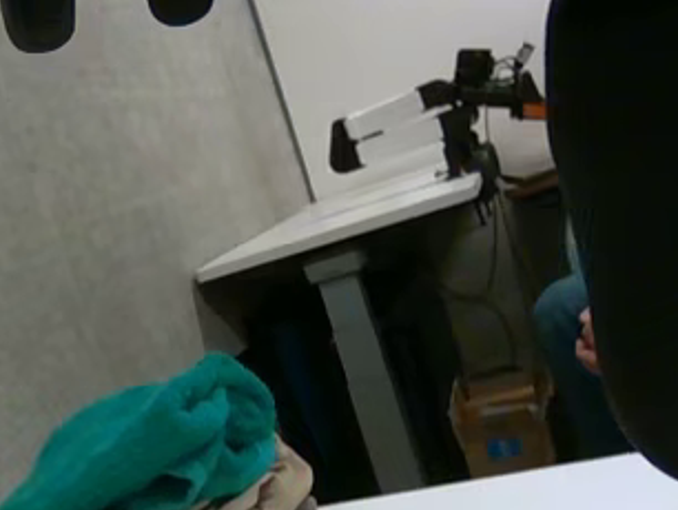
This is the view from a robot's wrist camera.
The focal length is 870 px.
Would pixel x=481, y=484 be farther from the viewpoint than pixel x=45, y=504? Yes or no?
yes
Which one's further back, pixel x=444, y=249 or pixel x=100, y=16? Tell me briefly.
Probably pixel x=444, y=249.
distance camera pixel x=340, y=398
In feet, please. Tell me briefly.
Estimated at 6.7 ft.
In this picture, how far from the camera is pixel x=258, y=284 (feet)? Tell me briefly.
Close to 6.7 ft.
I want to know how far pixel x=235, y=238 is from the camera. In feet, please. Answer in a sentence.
That's 6.9 ft.
